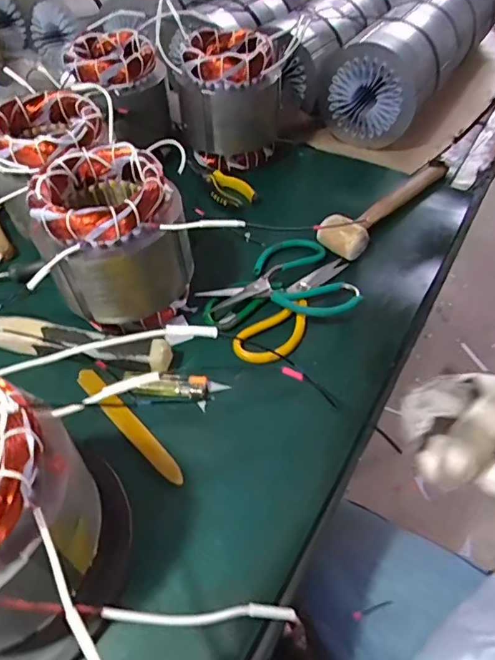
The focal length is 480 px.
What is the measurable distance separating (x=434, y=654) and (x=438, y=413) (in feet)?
0.830

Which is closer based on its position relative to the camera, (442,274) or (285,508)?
(285,508)

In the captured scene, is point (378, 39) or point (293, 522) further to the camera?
point (378, 39)

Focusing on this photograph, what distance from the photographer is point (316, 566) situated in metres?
0.595

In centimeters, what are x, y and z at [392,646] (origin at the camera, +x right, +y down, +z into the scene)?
(15.5, 33.9, 52.2)

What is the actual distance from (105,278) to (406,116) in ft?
1.874

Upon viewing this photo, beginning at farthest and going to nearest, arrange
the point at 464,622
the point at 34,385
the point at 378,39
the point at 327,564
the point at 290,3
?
the point at 290,3 > the point at 378,39 > the point at 327,564 > the point at 34,385 > the point at 464,622

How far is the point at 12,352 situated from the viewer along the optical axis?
532mm

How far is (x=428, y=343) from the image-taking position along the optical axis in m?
1.507

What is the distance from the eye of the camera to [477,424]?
0.228 m

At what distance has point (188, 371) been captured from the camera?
504 mm

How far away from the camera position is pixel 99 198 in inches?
20.90

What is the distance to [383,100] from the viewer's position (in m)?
0.750

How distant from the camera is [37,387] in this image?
504mm

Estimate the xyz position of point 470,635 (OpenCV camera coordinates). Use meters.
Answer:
(0.167, 0.229, 0.365)

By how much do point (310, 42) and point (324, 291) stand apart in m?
0.482

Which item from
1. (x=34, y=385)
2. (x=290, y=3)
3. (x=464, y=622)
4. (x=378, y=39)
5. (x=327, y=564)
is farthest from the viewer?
(x=290, y=3)

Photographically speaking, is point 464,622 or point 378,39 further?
point 378,39

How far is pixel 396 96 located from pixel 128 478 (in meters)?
0.664

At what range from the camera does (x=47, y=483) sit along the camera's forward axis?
31.3 cm

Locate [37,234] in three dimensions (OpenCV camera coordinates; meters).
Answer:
(-0.204, -0.092, 0.469)

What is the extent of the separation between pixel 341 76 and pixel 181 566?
2.384ft

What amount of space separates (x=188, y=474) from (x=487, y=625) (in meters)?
0.267
